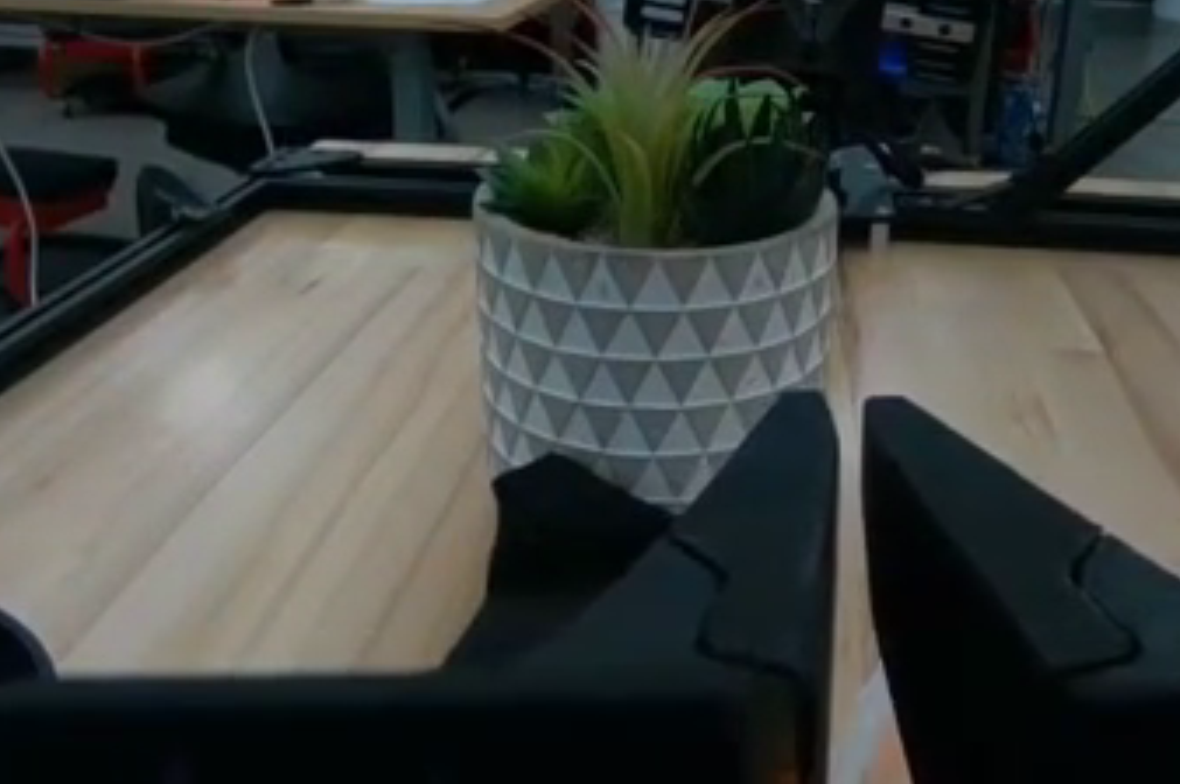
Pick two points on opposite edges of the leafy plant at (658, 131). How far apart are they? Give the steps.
Real span ≈ 6.8 cm
Edge pixels: (649, 245), (666, 42)
Span in the image = √((666 − 649)² + (245 − 42)²) = 204 px
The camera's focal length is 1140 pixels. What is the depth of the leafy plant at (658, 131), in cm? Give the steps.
Distance from the camera = focal length × real span / span in the image = 1140 × 6.8 / 204 = 38.0 cm
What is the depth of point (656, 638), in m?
0.06
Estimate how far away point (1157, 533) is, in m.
0.46
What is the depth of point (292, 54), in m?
2.74
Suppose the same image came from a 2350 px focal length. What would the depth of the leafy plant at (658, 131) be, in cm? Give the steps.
Distance from the camera = focal length × real span / span in the image = 2350 × 6.8 / 204 = 78.3 cm
